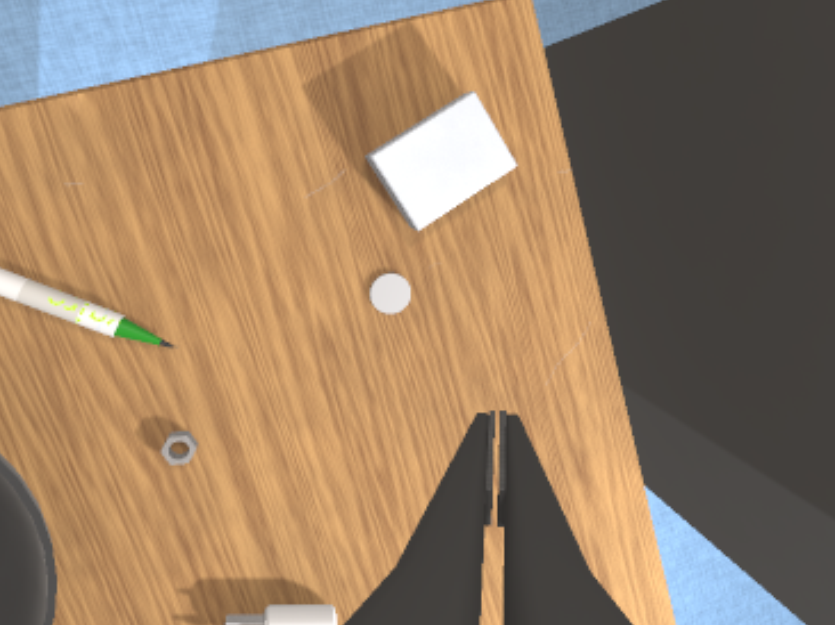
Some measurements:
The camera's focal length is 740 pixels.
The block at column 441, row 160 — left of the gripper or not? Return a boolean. True
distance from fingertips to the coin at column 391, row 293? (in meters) approx 0.239 meters
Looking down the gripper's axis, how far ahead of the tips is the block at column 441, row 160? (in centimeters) Still 22.3 centimeters.
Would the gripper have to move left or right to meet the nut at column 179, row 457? From what I can see, left.
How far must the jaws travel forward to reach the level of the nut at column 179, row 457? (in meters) Close to 0.164 meters.
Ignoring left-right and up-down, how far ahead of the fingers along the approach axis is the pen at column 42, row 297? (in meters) That'd be 0.167 meters.
